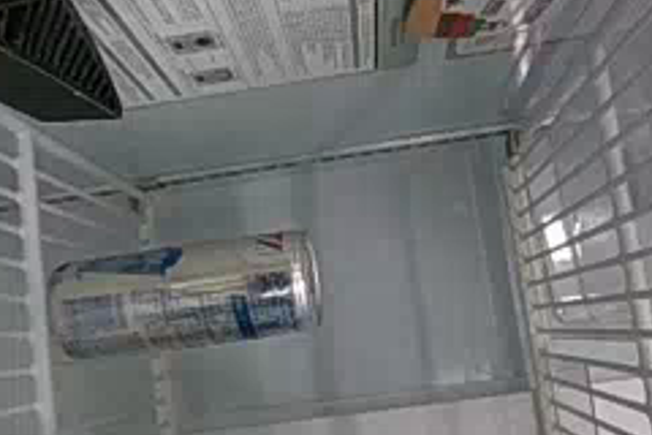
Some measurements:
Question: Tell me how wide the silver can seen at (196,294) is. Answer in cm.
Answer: Approx. 5.0 cm.

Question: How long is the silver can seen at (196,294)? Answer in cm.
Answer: Approx. 13.2 cm.

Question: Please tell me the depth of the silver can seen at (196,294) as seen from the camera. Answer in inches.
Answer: Approx. 11.2 in.

